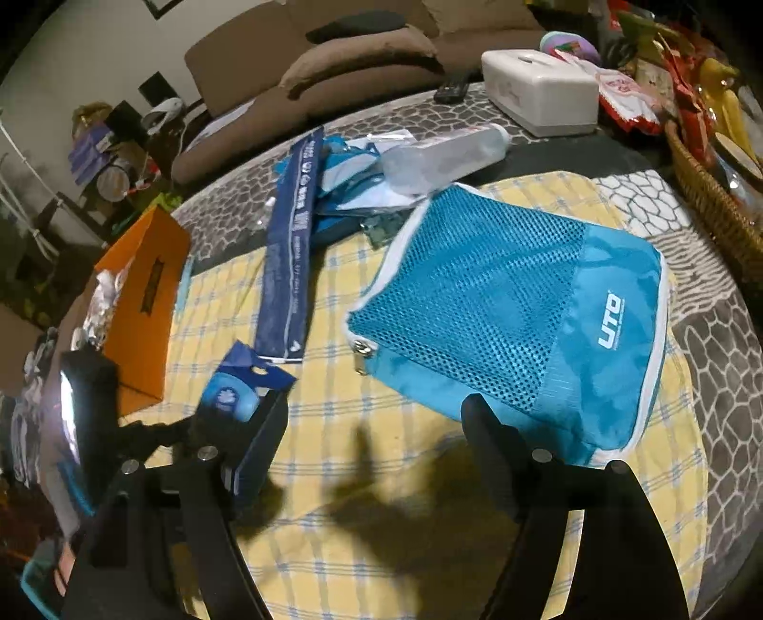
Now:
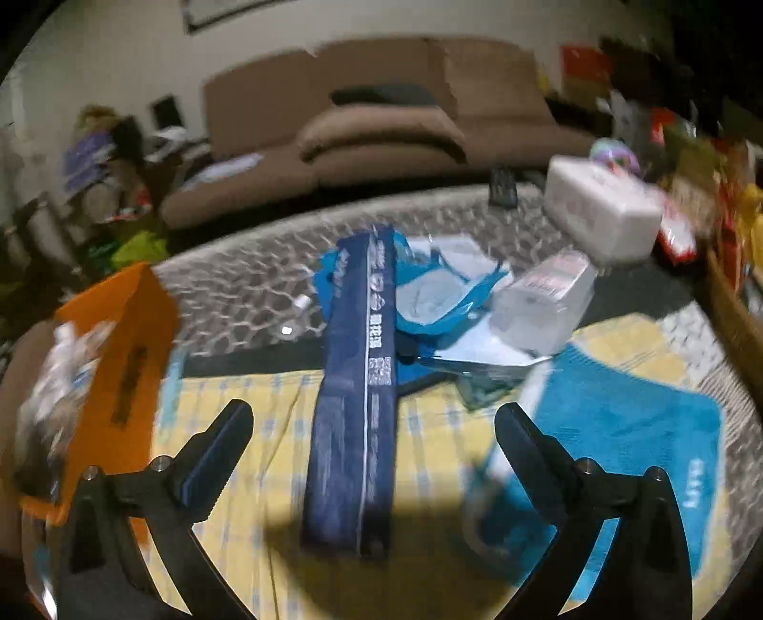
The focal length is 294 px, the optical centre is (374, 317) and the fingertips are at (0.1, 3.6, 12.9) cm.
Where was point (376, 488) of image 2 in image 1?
[297, 301]
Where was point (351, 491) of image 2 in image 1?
[283, 307]
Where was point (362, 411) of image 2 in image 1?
[288, 249]
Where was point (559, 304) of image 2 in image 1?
[422, 151]
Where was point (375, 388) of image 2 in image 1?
[296, 232]
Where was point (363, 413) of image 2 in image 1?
[288, 250]
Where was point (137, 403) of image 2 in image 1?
[159, 298]
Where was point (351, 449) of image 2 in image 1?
[283, 277]
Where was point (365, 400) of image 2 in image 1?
[289, 241]
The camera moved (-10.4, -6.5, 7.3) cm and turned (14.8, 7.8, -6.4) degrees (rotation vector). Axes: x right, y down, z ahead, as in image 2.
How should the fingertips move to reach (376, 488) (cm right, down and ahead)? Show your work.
Match in image 1: (297, 301)
Lens distortion: large, but it mostly cancels out here
Corrected for the turn = (297, 301) rotated by (-14.8, -7.8, 6.4) degrees = (249, 367)
Disparity in x = 249 - 376 = -127 px
Pixels from centre = 249 - 374 = -125 px
Depth = (focal length × move right - pixels from centre × move ahead) / disparity = (294 × (-10.4) - (-125) × 7.3) / (-127) = (-3057.6 - (-912.5)) / (-127) = -2145.1 / (-127) = 16.9 cm
Right of the camera ≈ 0.1 cm
Down from the camera ≈ 11.2 cm
Offset = (right, down, depth) - fingertips = (0.1, 11.2, 16.9) - (0.1, 3.6, 12.9) = (0.0, 7.6, 4.0) cm
Would closing now pinch that exact spot? no
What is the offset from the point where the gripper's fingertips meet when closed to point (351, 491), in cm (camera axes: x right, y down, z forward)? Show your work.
Match in image 1: (283, 307)
Lens distortion: large, but it mostly cancels out here
Corrected for the turn = (283, 307) rotated by (-14.8, -7.8, 6.4) degrees = (232, 372)
Disparity in x = 232 - 351 = -119 px
Pixels from centre = 232 - 374 = -142 px
Depth = (focal length × move right - pixels from centre × move ahead) / disparity = (294 × (-10.4) - (-142) × 7.3) / (-119) = (-3057.6 - (-1036.6)) / (-119) = -2021 / (-119) = 17.0 cm
Right of the camera ≈ -1.5 cm
Down from the camera ≈ 11.5 cm
Offset = (right, down, depth) - fingertips = (-1.5, 11.5, 17.0) - (0.1, 3.6, 12.9) = (-1.6, 7.9, 4.1) cm
Would closing now pinch that exact spot? no
